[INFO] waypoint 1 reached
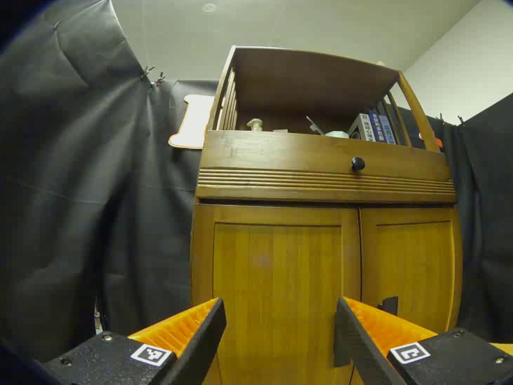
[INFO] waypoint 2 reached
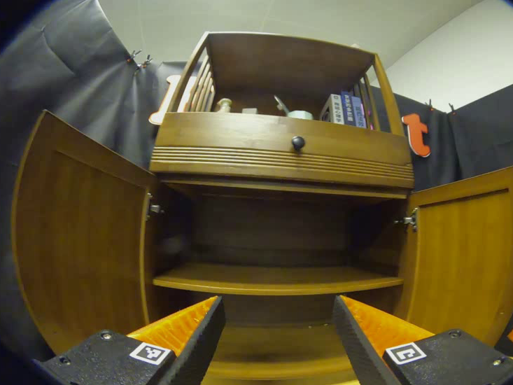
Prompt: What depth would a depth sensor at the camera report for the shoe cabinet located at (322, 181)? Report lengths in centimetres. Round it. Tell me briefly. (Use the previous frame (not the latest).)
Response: Approximately 33 cm.

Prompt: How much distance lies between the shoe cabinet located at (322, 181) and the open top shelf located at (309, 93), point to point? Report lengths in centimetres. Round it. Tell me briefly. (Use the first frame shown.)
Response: approx 48 cm

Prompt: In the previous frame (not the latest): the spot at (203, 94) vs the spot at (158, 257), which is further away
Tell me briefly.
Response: The spot at (203, 94) is more distant.

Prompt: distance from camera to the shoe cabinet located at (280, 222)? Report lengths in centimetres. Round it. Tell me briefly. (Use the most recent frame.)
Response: 66 cm.

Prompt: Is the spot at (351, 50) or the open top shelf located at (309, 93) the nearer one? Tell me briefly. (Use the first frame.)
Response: The open top shelf located at (309, 93), by the look of it.

